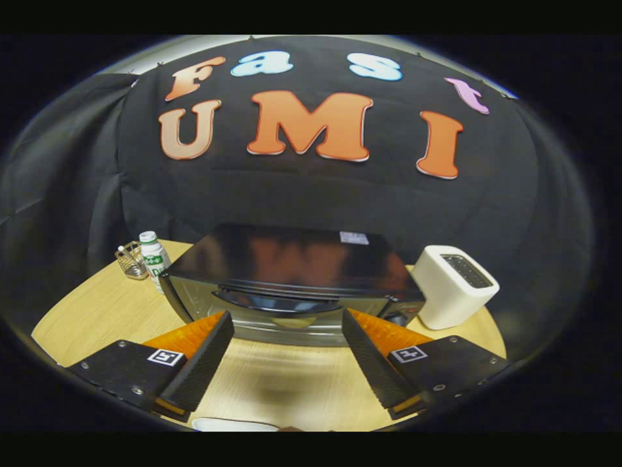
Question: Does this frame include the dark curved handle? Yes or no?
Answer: yes

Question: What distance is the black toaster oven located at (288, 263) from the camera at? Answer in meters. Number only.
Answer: 0.281

